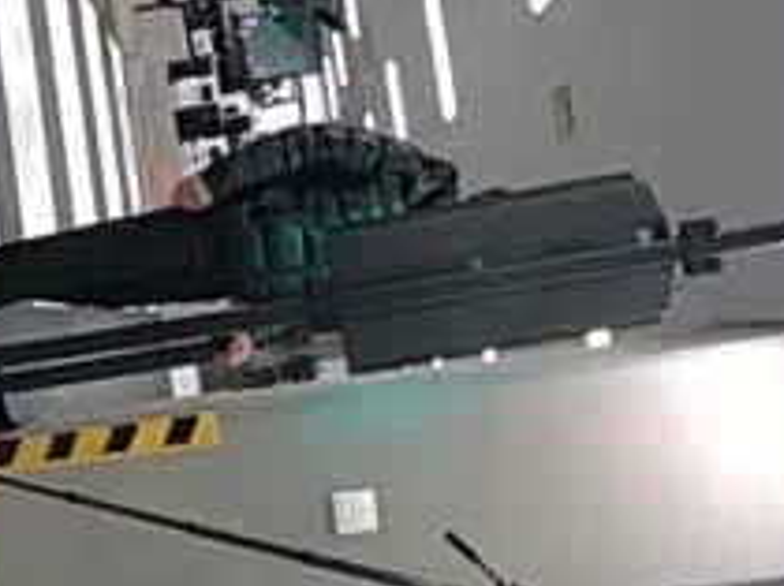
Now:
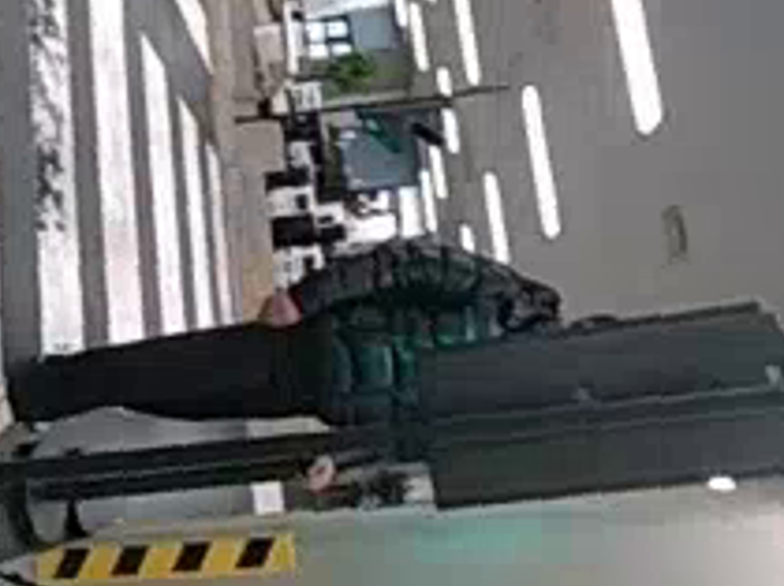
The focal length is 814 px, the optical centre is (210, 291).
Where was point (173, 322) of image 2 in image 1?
[84, 215]
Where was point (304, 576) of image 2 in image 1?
[227, 449]
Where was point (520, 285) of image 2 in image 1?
[421, 162]
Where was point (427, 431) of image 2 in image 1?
[339, 303]
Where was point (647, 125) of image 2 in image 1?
[539, 5]
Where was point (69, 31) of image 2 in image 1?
out of view
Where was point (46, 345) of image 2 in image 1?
out of view
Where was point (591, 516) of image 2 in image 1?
[486, 375]
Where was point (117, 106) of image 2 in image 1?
out of view
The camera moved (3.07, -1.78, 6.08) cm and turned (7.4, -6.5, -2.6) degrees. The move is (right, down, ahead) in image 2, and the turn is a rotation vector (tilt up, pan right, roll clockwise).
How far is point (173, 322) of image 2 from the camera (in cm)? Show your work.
Match in image 1: (84, 215)
Lens distortion: small
Without the rotation = (84, 215) rotated by (-7.4, 6.5, 2.6) degrees = (179, 317)
Shift in x = 179 - 173 = 6 px, too small to triangulate
Depth by eye: about 462.2 cm
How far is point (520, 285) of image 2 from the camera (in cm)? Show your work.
Match in image 1: (421, 162)
Lens distortion: small
Without the rotation = (421, 162) rotated by (-7.4, 6.5, 2.6) degrees = (523, 278)
Shift in y = 278 - 285 = -7 px, too small to triangulate
Depth by eye: about 230.6 cm
